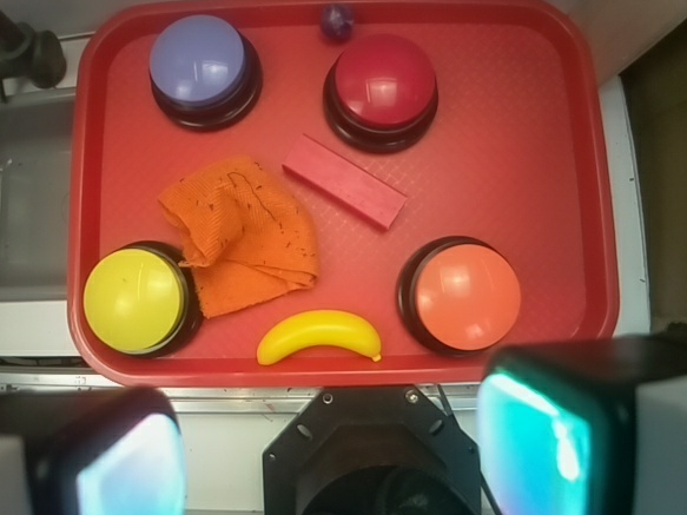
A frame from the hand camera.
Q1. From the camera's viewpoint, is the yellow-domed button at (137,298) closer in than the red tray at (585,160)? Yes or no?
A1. yes

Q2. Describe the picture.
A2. A red tray holds four domed buttons, an orange cloth, a toy banana, a pinkish-red block and a small dark purple ball, with gripper fingers at the bottom edge.

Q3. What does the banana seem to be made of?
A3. Smooth plastic

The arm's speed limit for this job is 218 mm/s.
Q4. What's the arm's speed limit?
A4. 218 mm/s

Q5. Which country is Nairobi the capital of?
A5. Kenya

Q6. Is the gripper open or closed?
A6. Open

